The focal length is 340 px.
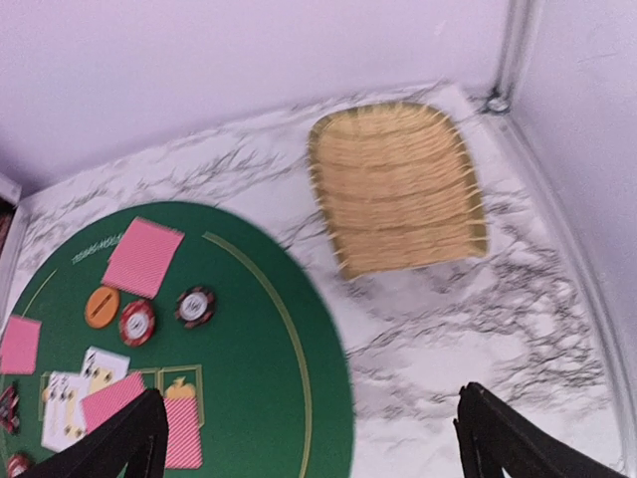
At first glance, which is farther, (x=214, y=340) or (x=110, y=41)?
(x=110, y=41)

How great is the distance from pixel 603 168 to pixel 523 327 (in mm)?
202

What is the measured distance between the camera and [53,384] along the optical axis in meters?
0.29

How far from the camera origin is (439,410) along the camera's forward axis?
0.776 ft

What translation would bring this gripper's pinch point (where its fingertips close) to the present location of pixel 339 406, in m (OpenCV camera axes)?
(0.022, 0.084, 0.157)

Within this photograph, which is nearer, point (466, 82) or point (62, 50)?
point (62, 50)

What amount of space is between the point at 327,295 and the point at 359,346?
55mm

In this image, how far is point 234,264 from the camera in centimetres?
33.4

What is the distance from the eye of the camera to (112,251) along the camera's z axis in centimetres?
37.2

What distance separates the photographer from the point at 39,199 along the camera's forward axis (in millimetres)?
470

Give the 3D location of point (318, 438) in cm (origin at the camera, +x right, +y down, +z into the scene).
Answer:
(0.7, 15.9, 23.9)

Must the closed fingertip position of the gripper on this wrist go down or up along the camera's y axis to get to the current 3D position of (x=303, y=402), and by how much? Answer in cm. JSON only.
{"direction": "down", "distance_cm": 8.3}

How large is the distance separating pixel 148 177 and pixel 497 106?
500 mm

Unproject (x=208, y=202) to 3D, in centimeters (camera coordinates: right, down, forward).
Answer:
(-11.8, -3.9, 38.4)

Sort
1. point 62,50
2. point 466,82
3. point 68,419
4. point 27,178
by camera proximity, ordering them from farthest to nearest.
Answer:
point 27,178 → point 466,82 → point 62,50 → point 68,419

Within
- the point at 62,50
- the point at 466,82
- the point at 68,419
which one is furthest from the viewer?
the point at 466,82

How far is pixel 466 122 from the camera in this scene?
386mm

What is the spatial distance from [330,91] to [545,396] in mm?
435

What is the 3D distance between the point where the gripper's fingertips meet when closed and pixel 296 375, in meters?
0.19

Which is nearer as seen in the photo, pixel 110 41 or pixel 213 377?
pixel 213 377

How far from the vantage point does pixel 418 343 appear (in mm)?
269

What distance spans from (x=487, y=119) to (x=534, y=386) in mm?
344

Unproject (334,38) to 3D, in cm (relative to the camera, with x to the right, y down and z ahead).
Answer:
(3.0, -24.0, 36.9)

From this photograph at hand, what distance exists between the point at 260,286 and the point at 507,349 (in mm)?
231

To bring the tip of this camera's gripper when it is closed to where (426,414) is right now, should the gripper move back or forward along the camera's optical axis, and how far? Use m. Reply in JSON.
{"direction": "forward", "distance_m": 0.143}

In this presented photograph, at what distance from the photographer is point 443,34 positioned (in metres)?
0.37

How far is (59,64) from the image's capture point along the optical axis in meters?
0.32
